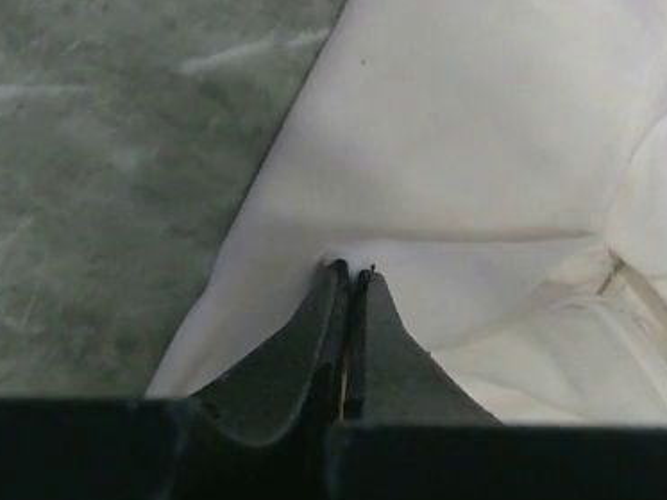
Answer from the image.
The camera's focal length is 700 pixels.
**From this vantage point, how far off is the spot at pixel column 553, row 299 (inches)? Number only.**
8.9

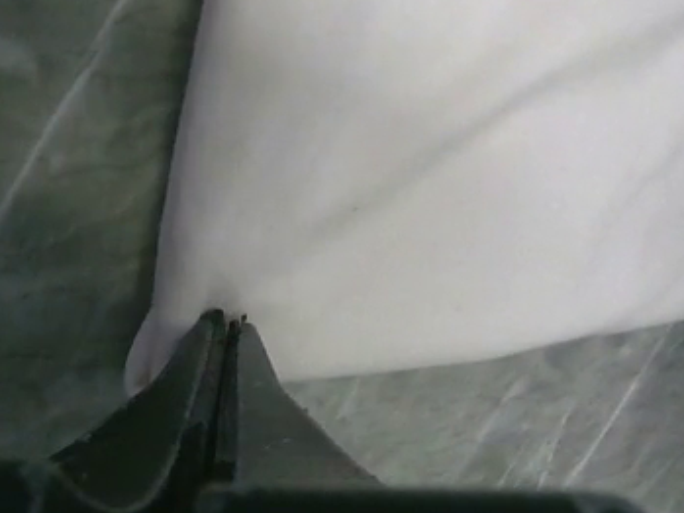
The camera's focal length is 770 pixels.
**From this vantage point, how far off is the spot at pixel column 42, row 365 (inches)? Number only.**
5.2

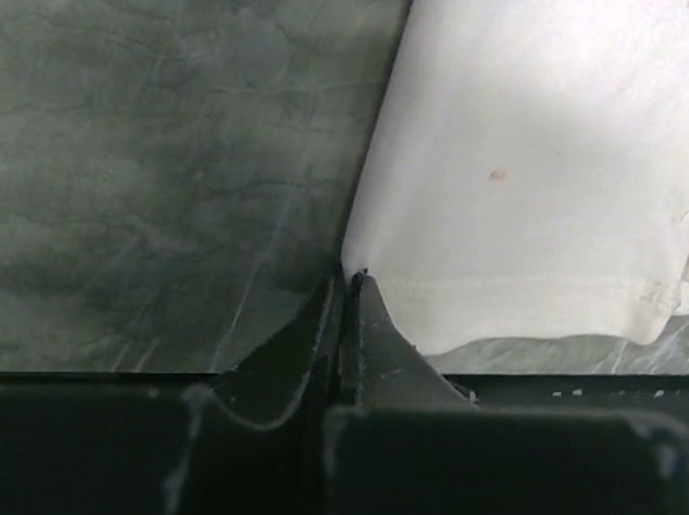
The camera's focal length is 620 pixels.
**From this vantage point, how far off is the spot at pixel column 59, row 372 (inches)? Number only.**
5.5

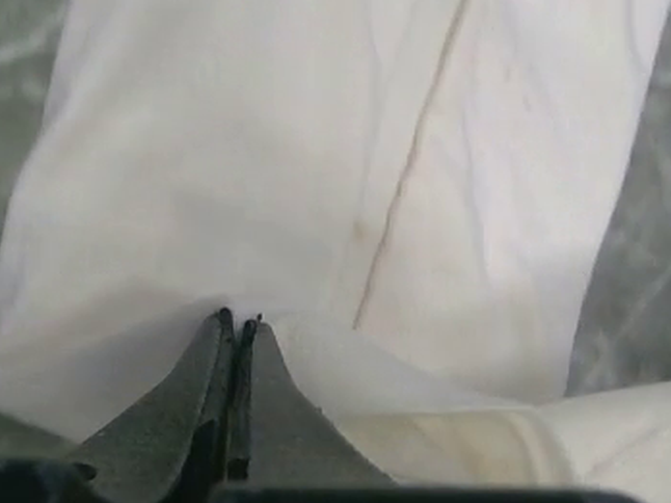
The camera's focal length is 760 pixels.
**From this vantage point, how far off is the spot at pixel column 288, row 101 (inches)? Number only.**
10.1

